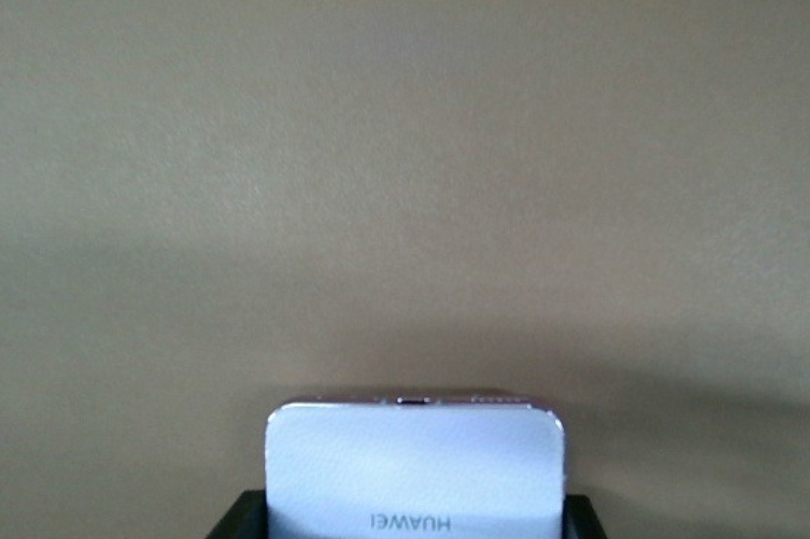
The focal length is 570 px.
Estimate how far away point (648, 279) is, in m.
0.16
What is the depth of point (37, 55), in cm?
15.9
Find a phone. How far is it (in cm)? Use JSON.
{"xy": [417, 505], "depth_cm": 13.7}
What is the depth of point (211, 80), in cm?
15.7
